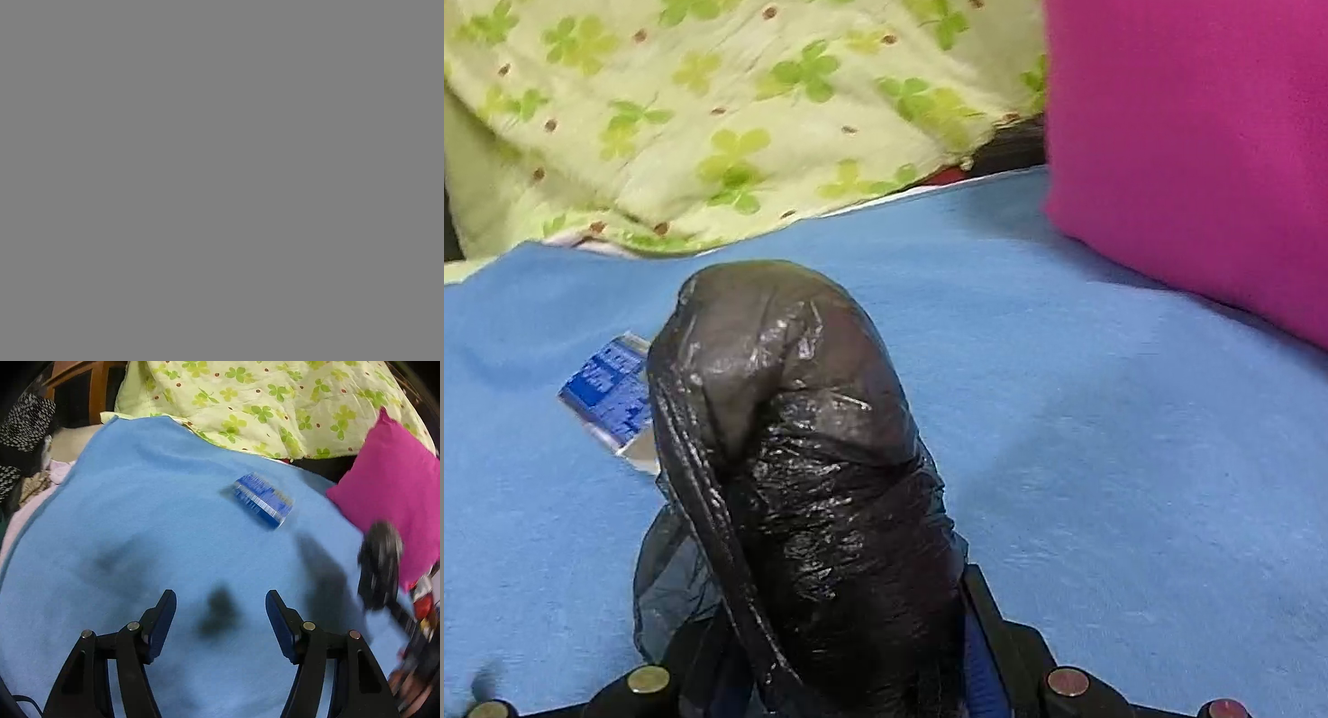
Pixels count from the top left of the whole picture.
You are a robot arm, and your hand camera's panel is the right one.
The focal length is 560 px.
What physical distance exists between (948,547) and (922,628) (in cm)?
1.7

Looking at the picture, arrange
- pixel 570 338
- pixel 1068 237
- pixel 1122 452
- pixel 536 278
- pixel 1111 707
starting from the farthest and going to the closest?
pixel 536 278
pixel 570 338
pixel 1068 237
pixel 1122 452
pixel 1111 707

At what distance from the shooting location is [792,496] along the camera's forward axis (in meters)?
0.089

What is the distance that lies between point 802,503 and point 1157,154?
257 mm

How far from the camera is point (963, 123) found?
0.658m

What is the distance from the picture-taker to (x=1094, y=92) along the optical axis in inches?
10.71

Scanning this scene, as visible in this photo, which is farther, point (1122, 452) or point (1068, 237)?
point (1068, 237)

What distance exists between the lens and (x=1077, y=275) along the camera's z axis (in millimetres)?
324

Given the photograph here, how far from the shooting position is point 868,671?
3.38 inches

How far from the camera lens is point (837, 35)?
68.5cm

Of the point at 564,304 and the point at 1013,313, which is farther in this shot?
the point at 564,304

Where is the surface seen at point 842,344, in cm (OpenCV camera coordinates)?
(-0.8, -0.3, 9.8)

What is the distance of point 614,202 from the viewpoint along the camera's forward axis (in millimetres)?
663

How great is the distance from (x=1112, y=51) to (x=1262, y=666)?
11.09 inches

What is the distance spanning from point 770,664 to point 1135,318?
0.246 m

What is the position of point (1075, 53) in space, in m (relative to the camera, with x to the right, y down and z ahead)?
(0.111, -0.180, 0.274)

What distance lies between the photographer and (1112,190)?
0.979 ft
